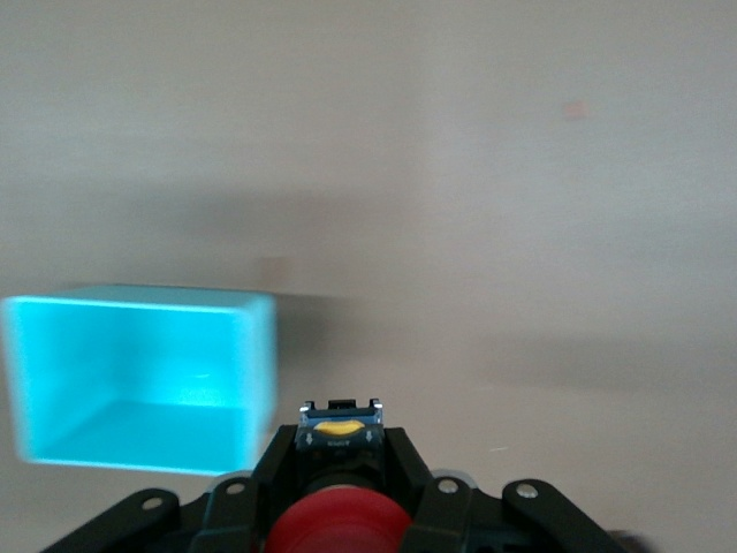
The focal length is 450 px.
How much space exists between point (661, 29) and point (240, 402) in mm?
390

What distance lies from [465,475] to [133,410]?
263 mm

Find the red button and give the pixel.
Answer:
[340,523]

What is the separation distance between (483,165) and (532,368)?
152 mm

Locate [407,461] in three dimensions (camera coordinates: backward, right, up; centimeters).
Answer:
(-13.0, 1.0, -5.3)

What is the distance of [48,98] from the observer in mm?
311

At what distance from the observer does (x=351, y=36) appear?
29.2 cm

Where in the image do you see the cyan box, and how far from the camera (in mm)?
[138, 379], 350 mm

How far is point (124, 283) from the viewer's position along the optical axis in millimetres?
335

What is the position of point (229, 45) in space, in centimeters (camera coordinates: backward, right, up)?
(-29.8, -9.6, 15.9)

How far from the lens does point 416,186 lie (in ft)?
1.013

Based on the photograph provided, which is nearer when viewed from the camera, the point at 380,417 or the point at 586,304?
the point at 380,417

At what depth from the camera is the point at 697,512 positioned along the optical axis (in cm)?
34.5

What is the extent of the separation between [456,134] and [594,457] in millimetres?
265

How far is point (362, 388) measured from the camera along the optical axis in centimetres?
34.1

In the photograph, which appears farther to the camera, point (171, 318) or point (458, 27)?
point (171, 318)

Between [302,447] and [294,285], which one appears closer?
[302,447]

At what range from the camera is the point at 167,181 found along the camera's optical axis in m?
0.318

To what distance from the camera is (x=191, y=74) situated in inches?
11.91
